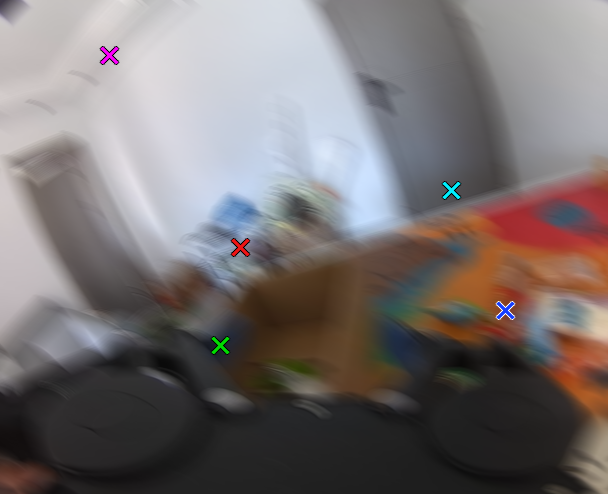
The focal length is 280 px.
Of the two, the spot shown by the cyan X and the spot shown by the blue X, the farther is the spot shown by the cyan X.
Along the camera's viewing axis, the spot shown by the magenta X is 1.51 metres out.
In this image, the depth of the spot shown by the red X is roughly 2.18 metres.
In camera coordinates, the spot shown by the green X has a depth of 0.11 metres.
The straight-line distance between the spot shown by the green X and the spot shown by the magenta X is 2.80 metres.
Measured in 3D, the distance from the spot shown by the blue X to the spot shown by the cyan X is 1.77 metres.
